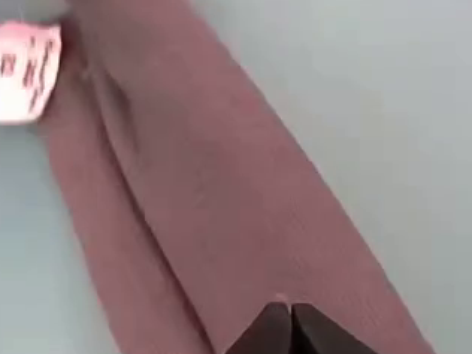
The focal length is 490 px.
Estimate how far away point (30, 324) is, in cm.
19.2
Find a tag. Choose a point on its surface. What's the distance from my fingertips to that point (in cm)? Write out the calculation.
Where the fingertips would meet: pixel (289, 328), depth ≈ 11.0 cm
Tag: pixel (26, 45), depth ≈ 21.3 cm
Ahead = object depth - fingertip depth = 21.3 - 11.0 = 10.3 cm
Right of the fingertips ≈ -10.7 cm
Down from the fingertips ≈ -10.7 cm
Total distance = sqrt(ahead^2 + right^2 + down^2) = sqrt(10.3^2 + (-10.7)^2 + (-10.7)^2) = 18.3 cm
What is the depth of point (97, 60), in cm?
21.9
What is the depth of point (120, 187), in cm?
21.0
